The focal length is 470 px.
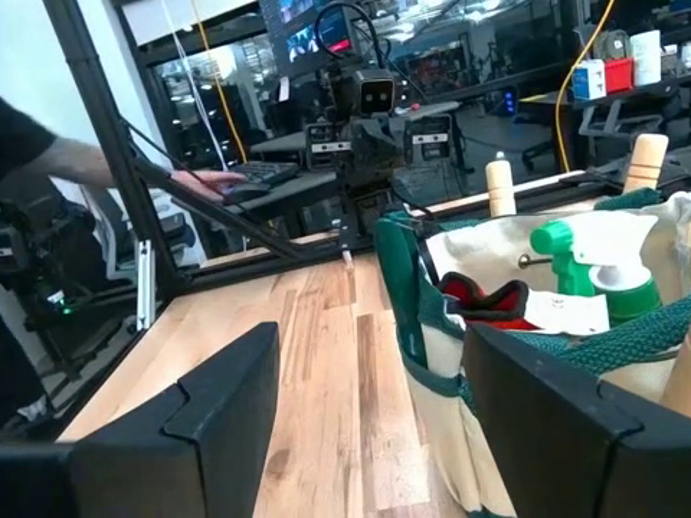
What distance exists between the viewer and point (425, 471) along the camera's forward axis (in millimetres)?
318

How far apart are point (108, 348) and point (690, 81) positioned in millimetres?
2693

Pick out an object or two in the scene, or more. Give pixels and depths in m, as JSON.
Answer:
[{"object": "green spray bottle", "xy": [588, 266], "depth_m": 0.228}, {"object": "bag", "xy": [615, 359], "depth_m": 0.165}]

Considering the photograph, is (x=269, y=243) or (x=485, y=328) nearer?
(x=485, y=328)

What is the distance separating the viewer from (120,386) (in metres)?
0.543

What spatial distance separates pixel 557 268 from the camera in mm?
227

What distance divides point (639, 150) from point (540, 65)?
4.073 meters

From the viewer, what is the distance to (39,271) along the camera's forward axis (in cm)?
80.9

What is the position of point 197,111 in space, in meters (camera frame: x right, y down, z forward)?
(-1.177, -1.175, 3.679)

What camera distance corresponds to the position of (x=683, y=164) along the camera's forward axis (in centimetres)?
331.4

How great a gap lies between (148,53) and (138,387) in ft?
12.419

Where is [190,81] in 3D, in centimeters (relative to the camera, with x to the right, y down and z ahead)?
(-121.9, -139.7, 362.6)

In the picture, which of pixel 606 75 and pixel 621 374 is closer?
pixel 621 374

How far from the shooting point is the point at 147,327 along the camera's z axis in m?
0.705

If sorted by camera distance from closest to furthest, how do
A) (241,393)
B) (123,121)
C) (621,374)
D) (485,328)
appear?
(241,393) < (485,328) < (621,374) < (123,121)

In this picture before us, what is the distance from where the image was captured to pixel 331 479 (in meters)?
0.331

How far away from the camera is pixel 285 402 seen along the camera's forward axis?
1.418 ft

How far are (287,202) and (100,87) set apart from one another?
55.4 cm
